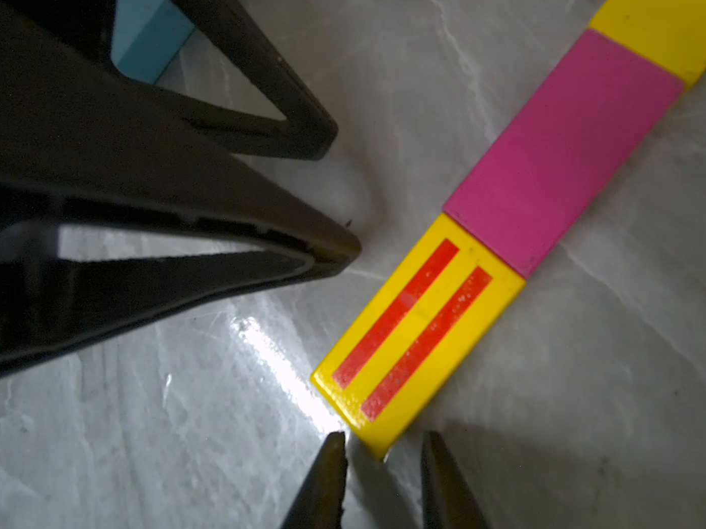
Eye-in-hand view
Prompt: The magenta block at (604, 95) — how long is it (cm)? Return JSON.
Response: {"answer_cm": 6.0}

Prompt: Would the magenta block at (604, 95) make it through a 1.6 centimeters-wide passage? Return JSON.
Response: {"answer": false}

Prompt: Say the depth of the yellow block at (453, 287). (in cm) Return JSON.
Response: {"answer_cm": 9.0}

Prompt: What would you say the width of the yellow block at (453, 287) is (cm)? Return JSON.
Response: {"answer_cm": 2.7}

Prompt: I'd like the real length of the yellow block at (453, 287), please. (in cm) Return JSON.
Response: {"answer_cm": 5.6}

